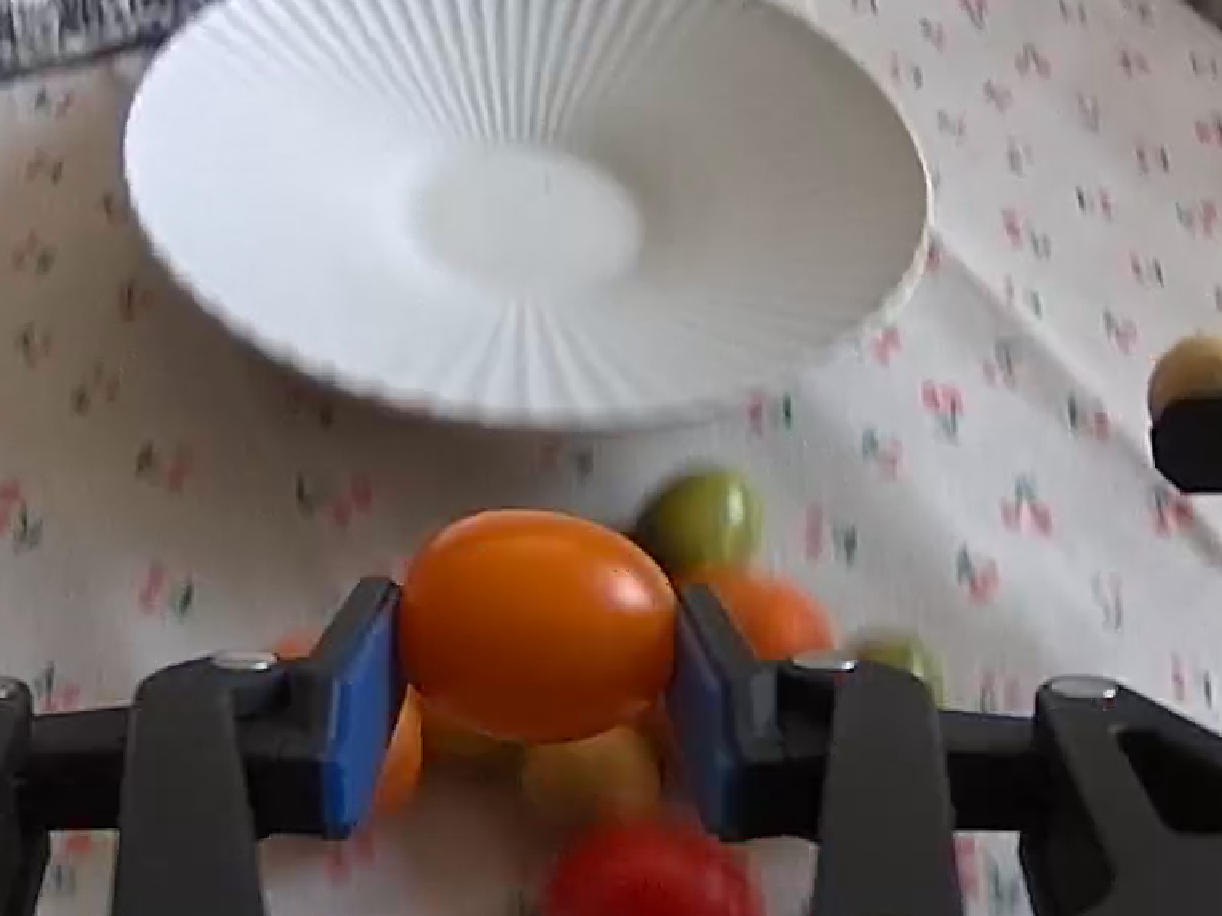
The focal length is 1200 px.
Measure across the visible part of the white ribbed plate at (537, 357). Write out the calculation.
Real size ≈ 21.0 cm
Opposite edges: (123, 167), (933, 192)
Size in pixels = √((933 - 123)² + (192 - 167)²) = 810 px
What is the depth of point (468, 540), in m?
0.141
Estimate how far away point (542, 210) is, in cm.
34.2
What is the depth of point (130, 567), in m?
0.248
